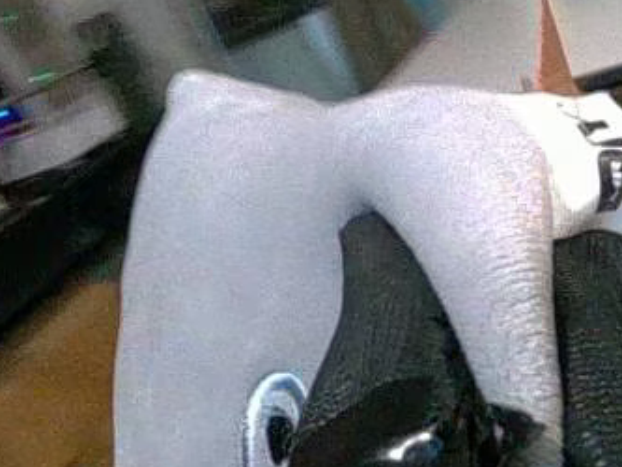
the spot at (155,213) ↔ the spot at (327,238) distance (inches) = 2
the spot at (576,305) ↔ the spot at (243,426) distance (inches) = 3
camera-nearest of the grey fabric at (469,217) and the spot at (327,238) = grey fabric at (469,217)
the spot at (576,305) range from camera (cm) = 7
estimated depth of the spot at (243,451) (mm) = 121
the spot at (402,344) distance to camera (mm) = 65
